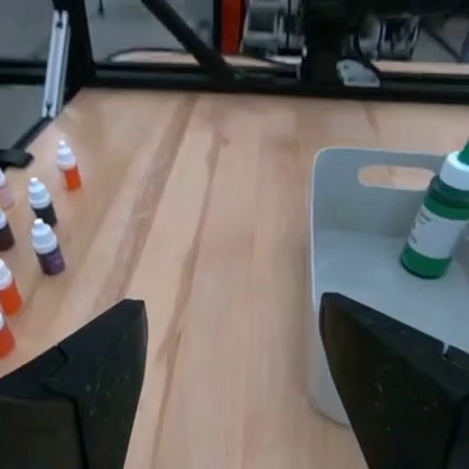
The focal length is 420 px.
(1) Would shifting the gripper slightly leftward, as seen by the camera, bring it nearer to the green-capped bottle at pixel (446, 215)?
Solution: no
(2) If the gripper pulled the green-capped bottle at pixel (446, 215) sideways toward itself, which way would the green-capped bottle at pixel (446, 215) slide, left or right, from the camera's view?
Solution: left
